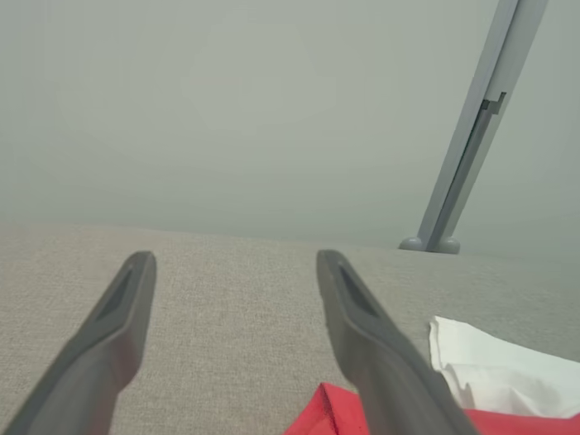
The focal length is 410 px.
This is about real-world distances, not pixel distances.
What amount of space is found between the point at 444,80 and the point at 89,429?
0.692m

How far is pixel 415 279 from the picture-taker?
391 mm

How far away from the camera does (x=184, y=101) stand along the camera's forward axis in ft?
1.977

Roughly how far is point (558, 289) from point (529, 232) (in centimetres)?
42.8

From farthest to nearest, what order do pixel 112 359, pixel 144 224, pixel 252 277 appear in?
pixel 144 224
pixel 252 277
pixel 112 359

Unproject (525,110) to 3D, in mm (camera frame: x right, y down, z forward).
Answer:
(376, -171, 695)

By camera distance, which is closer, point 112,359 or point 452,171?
point 112,359

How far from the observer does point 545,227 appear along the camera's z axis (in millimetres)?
800

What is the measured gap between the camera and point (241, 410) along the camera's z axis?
0.223 meters

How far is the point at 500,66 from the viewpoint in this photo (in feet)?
2.173

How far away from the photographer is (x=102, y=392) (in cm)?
6.6

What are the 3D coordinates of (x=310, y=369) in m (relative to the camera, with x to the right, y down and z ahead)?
(0.013, 0.098, 0.260)

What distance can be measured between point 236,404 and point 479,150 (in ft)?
2.099

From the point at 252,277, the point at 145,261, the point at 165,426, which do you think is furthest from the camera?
the point at 252,277

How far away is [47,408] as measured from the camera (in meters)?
0.057

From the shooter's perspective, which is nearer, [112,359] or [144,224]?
[112,359]

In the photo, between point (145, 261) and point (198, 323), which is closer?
point (145, 261)

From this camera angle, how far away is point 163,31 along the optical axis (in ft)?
1.825

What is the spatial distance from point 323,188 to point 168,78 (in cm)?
30.3

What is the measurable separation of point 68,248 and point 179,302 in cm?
13.5

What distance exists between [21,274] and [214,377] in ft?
0.630

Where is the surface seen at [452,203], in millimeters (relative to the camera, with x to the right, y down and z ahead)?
(289, -24, 763)

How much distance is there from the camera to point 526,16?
24.83 inches
